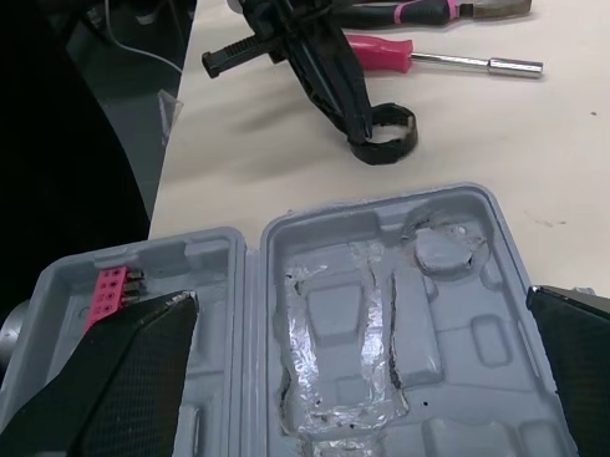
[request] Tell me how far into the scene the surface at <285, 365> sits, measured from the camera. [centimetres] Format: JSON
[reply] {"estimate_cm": 21.5}
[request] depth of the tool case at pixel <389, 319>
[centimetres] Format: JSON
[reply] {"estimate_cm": 22.4}
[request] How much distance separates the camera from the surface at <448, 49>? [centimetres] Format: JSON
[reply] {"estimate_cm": 36.9}
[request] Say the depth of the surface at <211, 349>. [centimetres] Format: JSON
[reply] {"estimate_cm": 24.5}
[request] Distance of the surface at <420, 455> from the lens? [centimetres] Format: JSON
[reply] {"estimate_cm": 17.6}
